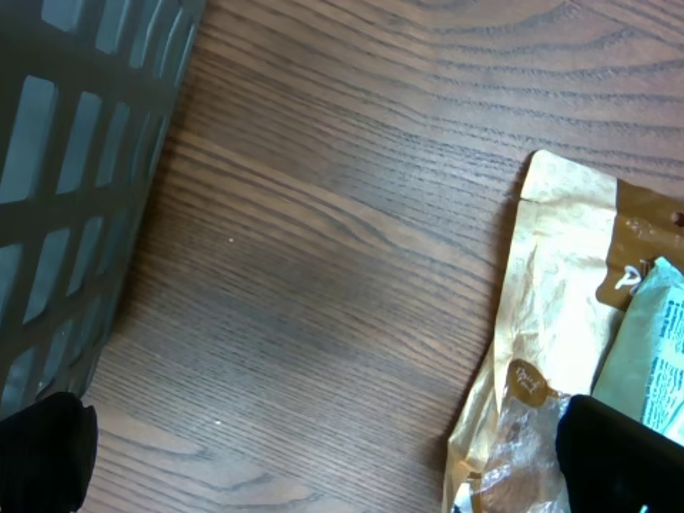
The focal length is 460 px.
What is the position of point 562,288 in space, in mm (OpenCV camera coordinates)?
(99, 15, 216)

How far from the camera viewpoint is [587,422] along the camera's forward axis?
87 millimetres

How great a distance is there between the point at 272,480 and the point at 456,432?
0.109 meters

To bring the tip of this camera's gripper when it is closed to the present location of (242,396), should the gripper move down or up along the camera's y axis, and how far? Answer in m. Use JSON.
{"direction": "down", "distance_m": 0.045}

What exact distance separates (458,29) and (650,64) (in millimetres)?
93

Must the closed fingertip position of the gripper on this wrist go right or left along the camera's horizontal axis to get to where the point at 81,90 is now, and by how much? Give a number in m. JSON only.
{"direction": "left", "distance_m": 0.065}

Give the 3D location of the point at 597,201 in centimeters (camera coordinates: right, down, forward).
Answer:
(12.4, -2.7, 23.2)

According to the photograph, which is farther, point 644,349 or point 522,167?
point 522,167

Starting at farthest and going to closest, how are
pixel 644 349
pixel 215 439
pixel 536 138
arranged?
pixel 215 439, pixel 536 138, pixel 644 349

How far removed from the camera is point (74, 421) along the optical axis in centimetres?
8.5

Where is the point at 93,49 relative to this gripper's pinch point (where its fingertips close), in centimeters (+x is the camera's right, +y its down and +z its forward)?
(-6.2, -9.2, 2.9)

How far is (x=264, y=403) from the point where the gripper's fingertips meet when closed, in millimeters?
173

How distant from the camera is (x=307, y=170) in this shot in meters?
0.234

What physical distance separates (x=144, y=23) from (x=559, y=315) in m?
0.207

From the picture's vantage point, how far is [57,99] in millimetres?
112

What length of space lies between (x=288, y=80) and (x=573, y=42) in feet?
0.449

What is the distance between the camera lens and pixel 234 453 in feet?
0.861

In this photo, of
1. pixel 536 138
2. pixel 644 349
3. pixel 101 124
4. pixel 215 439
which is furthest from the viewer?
pixel 215 439

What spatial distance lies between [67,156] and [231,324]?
0.140 m

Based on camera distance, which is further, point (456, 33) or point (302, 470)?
point (302, 470)

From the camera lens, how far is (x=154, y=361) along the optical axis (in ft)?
0.824

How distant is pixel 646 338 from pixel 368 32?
0.187 metres

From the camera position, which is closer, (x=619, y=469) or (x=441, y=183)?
(x=619, y=469)

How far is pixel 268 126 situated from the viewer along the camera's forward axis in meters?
0.229

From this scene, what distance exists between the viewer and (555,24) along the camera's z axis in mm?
224

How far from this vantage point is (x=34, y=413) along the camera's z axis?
7.6 centimetres

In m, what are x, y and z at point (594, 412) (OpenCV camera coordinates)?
(0.046, 0.028, 0.086)
